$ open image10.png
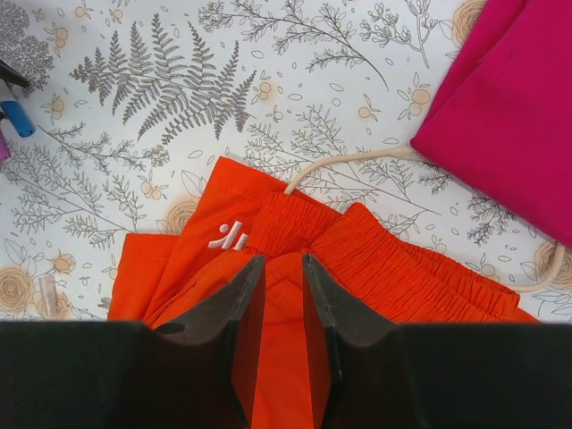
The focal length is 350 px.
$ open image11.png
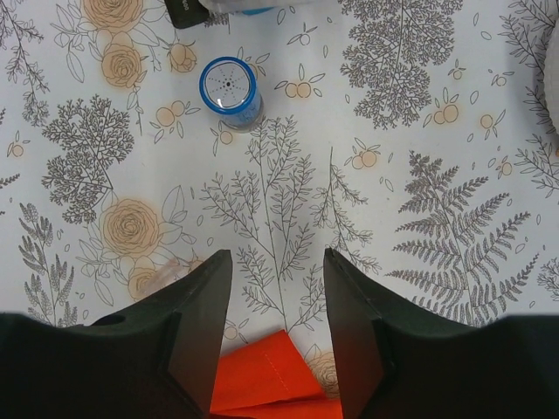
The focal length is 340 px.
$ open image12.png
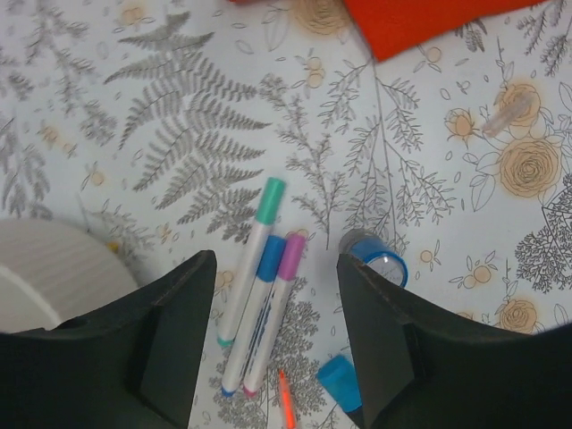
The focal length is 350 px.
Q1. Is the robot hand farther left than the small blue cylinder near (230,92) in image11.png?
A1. no

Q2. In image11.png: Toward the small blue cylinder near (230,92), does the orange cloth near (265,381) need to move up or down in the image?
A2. up

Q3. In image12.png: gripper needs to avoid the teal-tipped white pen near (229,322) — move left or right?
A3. right

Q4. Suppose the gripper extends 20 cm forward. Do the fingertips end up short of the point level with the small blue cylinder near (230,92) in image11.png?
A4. no

